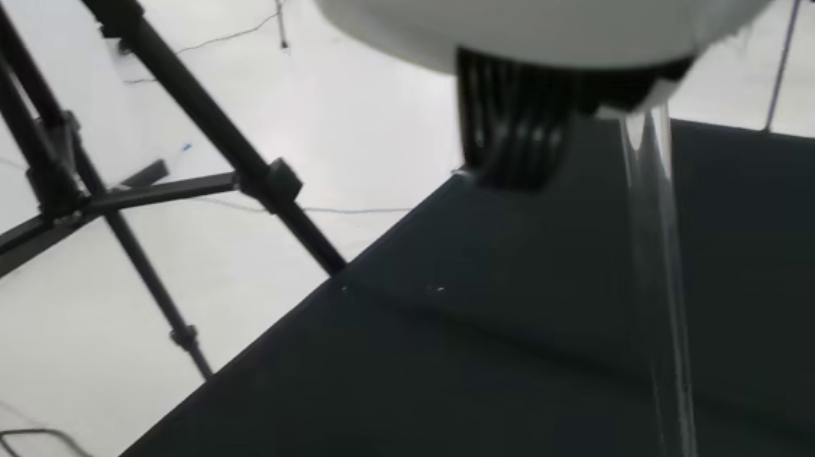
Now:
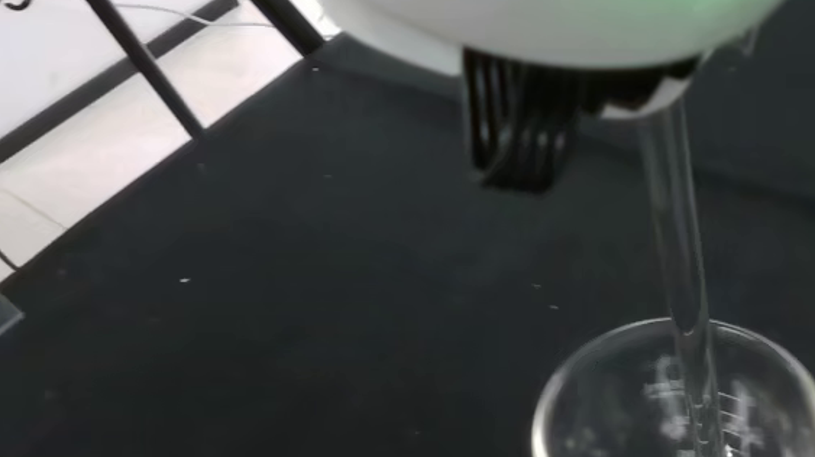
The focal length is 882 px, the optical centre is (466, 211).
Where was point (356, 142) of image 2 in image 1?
[393, 355]
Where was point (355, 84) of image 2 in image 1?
[382, 302]
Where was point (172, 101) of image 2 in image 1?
[154, 290]
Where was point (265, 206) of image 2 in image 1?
[324, 411]
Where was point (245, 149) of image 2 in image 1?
[295, 359]
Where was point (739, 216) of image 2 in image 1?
[709, 424]
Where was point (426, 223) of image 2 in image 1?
[466, 427]
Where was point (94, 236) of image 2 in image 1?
[172, 438]
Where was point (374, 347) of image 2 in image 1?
out of view
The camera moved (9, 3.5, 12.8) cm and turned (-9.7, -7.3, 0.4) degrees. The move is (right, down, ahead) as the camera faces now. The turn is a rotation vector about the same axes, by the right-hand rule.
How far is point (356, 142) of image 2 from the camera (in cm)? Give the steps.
In image 1: (393, 355)
Lens distortion: small
Corrected for the turn = (393, 355) rotated by (9.7, 7.3, -0.4) degrees = (507, 204)
Shift in x = 507 - 356 = 151 px
Pixels from centre = 507 - 466 = 41 px
Depth = (focal length * move right - pixels from centre * move ahead) / shift = (882 * 9 - 41 * 12.8) / 151 = (7938 - 524.8) / 151 = 7413.2 / 151 = 49.1 cm
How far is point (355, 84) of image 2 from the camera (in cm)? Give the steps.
In image 1: (382, 302)
Lens distortion: small
Corrected for the turn = (382, 302) rotated by (9.7, 7.3, -0.4) degrees = (495, 152)
Shift in x = 495 - 355 = 140 px
Pixels from centre = 495 - 466 = 29 px
Depth = (focal length * move right - pixels from centre * move ahead) / shift = (882 * 9 - 29 * 12.8) / 140 = (7938 - 371.2) / 140 = 7566.8 / 140 = 54.0 cm
